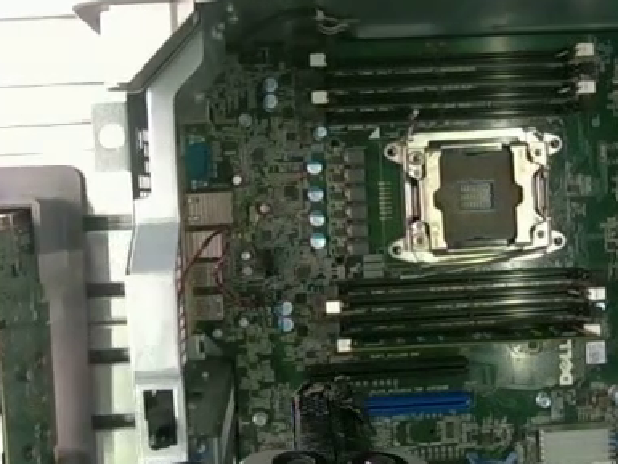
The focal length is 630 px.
[request] Estimate the true distance between point [137, 320] and the gpu at [24, 344].
[reply] 14.2cm
[request] the depth at point [135, 334]?
[reply] 20.8cm
[request] Estimate the camera's range to the gpu at [24, 344].
[reply] 31.6cm
[request] Judging by depth only, is point [358, 268] nearer to the viewer than point [137, 320]?
[reply] no
[request] Tell me the distance between point [604, 143] and point [605, 283].
[reply] 8.1cm
[request] distance from camera to point [605, 283]?
[reply] 36.9cm
[request] Point [135, 334] is how far from point [358, 268]?
[reply] 17.6cm
